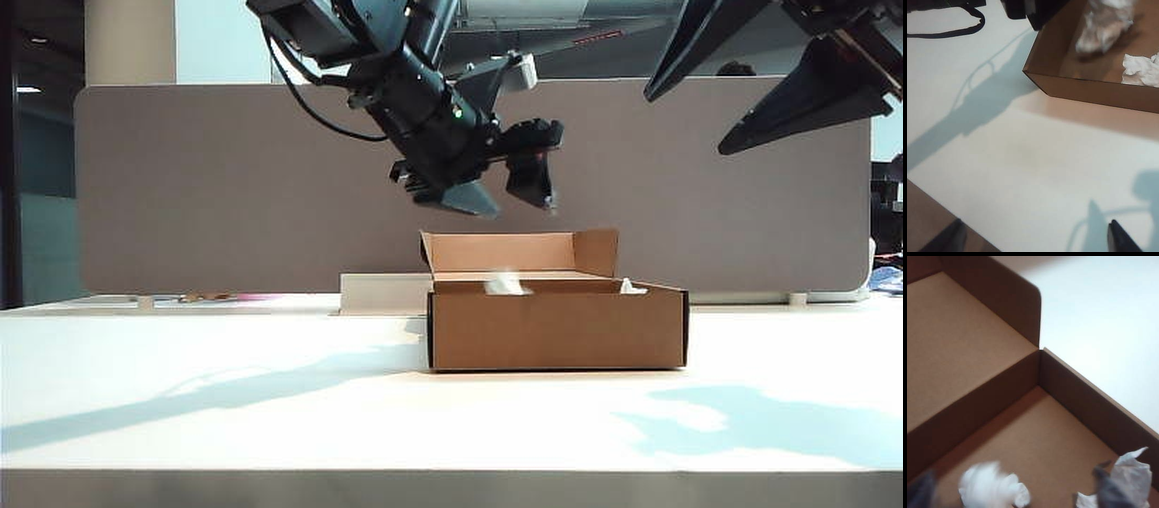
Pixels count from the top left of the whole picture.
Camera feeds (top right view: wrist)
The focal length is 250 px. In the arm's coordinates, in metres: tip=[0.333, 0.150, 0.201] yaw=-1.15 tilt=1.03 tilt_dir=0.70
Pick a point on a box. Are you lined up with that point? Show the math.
Box: at (1112, 93)
Going straight down, the gripper lands at: (1128, 239)
Gap right in the image ≈ 0.004 m
Gap up in the image ≈ 0.139 m
Image right, in the arm's axes = (cos(yaw), sin(yaw)) = (cos(-1.15), sin(-1.15)) = (0.408, -0.913)
Image up, in the arm's axes = (-sin(yaw), cos(yaw)) = (0.913, 0.408)
Move = gap right × image right + gap up × image up = 0.004 × (0.408, -0.913) + 0.139 × (0.913, 0.408) = (0.129, 0.053) m
Goal = tip + move = (0.333, 0.150) + (0.129, 0.053) = (0.462, 0.203) m
Distance to move = √(0.129² + 0.053²) = 0.139 m
Lined up (within 0.02 m)? 0.139 ≥ 0.02, so no
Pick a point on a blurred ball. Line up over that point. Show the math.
Blurred ball: at (1104, 22)
Going straight down, the gripper lands at: (1128, 239)
Gap right in the image ≈ 0.000 m
Gap up in the image ≈ 0.242 m
Image right, in the arm's axes = (cos(yaw), sin(yaw)) = (cos(-1.15), sin(-1.15)) = (0.408, -0.913)
Image up, in the arm's axes = (-sin(yaw), cos(yaw)) = (0.913, 0.408)
Move = gap right × image right + gap up × image up = 0.000 × (0.408, -0.913) + 0.242 × (0.913, 0.408) = (0.221, 0.099) m
Goal = tip + move = (0.333, 0.150) + (0.221, 0.099) = (0.554, 0.249) m
Distance to move = √(0.221² + 0.099²) = 0.242 m
Lined up before the move (within 0.02 m)? 0.242 ≥ 0.02, so no
